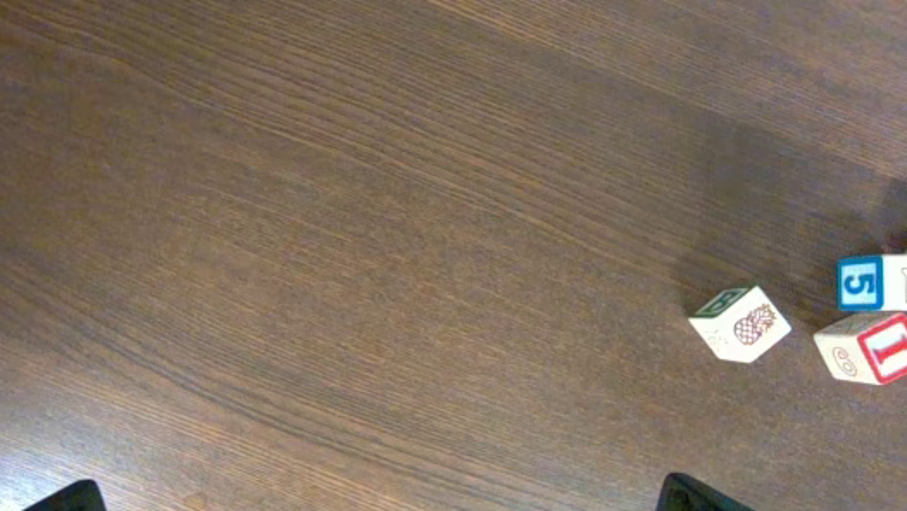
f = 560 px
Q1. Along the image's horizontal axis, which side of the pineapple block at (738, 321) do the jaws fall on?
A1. Left.

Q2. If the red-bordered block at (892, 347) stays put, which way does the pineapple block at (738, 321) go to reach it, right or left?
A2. Right.

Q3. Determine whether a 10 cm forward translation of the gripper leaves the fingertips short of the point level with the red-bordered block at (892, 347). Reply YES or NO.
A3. YES.

